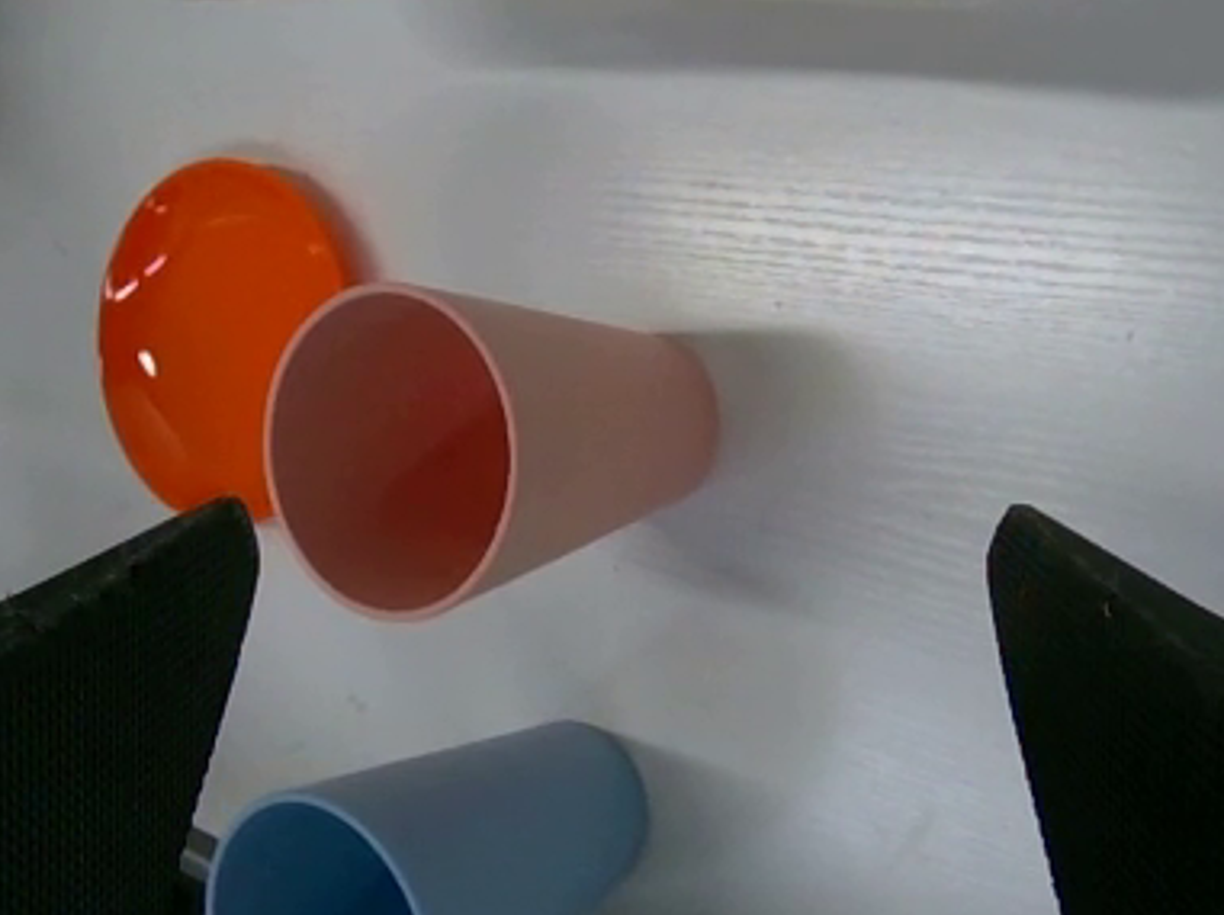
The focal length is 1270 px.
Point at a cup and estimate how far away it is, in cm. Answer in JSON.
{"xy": [457, 438], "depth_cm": 39.6}
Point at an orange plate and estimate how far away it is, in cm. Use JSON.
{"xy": [229, 255], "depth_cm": 52.4}
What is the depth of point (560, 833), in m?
0.387
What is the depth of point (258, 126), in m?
0.521
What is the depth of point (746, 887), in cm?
41.5
